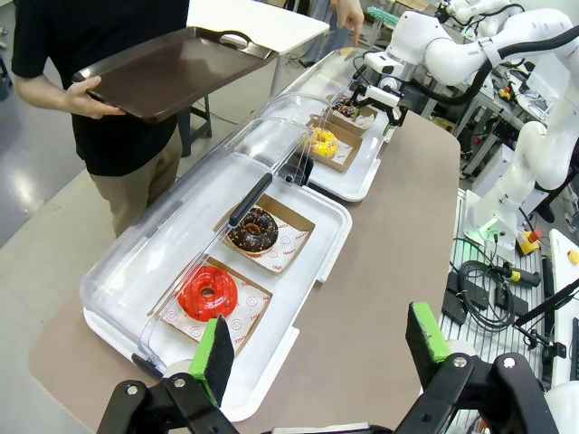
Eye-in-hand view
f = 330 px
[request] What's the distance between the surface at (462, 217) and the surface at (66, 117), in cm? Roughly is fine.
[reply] 244 centimeters.
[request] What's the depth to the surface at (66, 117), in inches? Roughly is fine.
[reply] 73 inches.
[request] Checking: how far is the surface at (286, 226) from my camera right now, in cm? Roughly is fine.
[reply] 62 centimeters.
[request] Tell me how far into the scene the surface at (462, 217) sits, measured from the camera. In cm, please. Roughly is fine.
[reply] 99 centimeters.
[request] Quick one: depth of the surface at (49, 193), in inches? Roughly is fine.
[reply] 59 inches.
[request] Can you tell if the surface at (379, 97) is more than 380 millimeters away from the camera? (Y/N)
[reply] Y.
